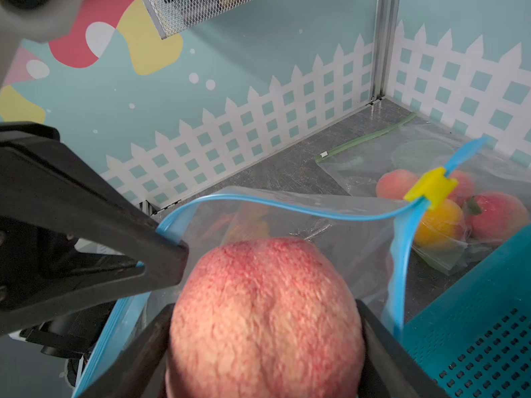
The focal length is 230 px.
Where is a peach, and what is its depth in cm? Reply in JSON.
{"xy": [268, 340], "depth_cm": 6.5}
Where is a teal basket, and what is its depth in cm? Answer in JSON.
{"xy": [498, 340], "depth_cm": 27.6}
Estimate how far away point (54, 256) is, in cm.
9.9
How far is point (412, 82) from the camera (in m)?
0.565
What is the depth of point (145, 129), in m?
0.505
